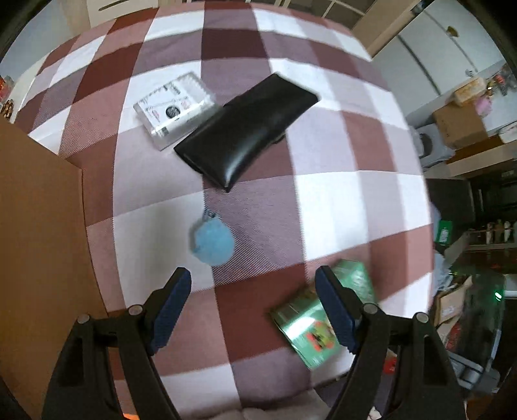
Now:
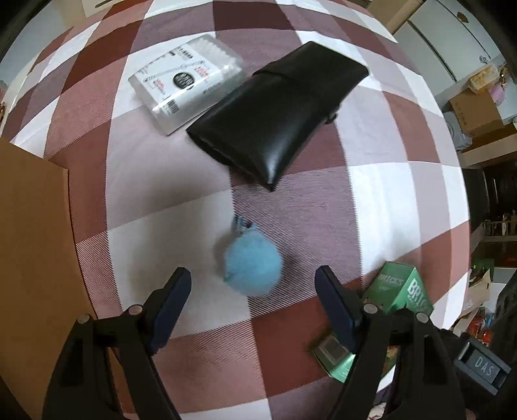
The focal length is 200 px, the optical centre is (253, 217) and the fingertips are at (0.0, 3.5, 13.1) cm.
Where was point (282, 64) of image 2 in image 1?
[244, 98]
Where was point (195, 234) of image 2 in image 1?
[176, 221]
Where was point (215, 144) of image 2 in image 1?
[192, 159]
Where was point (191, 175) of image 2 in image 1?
[176, 180]
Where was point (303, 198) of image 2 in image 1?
[256, 199]
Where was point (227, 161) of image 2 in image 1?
[200, 171]
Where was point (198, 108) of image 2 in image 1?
[182, 131]
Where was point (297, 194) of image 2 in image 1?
[252, 195]
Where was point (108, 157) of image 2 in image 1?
[115, 163]
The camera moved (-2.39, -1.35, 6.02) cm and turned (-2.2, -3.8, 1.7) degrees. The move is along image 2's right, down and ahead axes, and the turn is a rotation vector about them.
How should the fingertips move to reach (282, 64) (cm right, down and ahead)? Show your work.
Same point in image 1: (244, 98)
Lens distortion: too large to triangulate
Depth by eye: about 12.7 cm
Right of the camera: about 2.4 cm
Down from the camera: about -12.5 cm
From the fingertips = (right, down, depth) - fingertips = (2.4, -12.5, 12.7) - (0.0, 3.5, 13.1) = (2.4, -16.0, -0.4) cm
Between the fingers? no
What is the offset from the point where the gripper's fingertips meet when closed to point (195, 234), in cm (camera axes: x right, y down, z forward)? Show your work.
Same point in image 1: (176, 221)
Lens distortion: small
Without the rotation = (176, 221) rotated by (2.2, 3.8, -1.7) degrees = (191, 215)
Disparity in y = 215 - 234 = -19 px
Pixels from centre = 215 - 217 = -2 px
Depth = (focal length * move down - pixels from centre * move ahead) / disparity = (200 * (-1.35) - (-2) * 6.02) / (-19) = (-270 - (-12.04)) / (-19) = -257.96 / (-19) = 13.6 cm
Right of the camera: about -4.1 cm
Down from the camera: about 1.2 cm
From the fingertips = (right, down, depth) - fingertips = (-4.1, 1.2, 13.6) - (0.0, 3.5, 13.1) = (-4.1, -2.3, 0.5) cm
Between the fingers? no
